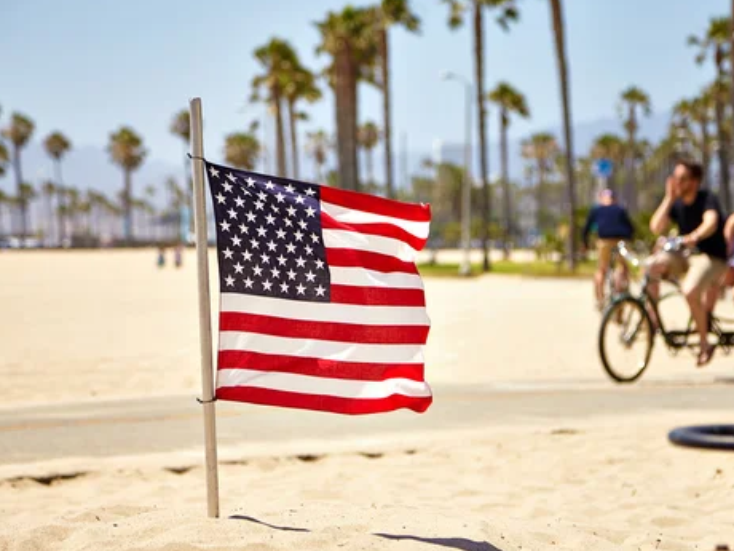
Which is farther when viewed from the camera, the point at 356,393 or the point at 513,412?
the point at 513,412

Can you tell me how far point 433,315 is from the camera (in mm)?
24088

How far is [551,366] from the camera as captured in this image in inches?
554

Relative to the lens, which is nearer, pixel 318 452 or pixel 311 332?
pixel 311 332

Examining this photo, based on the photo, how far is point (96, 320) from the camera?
81.4 feet

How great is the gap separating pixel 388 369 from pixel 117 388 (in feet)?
26.2

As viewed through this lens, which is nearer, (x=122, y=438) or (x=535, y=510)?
(x=535, y=510)

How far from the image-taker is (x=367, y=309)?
545 cm

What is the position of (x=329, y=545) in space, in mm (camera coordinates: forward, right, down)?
(5094, -166, 1192)

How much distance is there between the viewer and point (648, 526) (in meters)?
6.05

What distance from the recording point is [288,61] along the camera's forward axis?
7964cm

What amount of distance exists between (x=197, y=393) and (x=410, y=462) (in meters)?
4.56

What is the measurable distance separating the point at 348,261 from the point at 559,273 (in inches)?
1587

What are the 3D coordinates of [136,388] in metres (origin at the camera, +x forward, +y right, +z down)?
(12.80, -2.54, 1.25)

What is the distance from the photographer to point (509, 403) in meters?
10.6

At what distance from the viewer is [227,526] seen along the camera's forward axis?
537 centimetres

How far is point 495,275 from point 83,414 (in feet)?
126

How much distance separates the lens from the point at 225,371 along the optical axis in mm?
5342

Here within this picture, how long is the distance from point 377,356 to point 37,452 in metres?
3.98

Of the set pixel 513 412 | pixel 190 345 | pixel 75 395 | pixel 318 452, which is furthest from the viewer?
pixel 190 345

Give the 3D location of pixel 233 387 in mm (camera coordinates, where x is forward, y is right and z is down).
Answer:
(5328, -613, 515)

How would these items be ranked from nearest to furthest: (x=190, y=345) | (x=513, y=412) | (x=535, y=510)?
(x=535, y=510), (x=513, y=412), (x=190, y=345)

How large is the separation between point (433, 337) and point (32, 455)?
1102cm
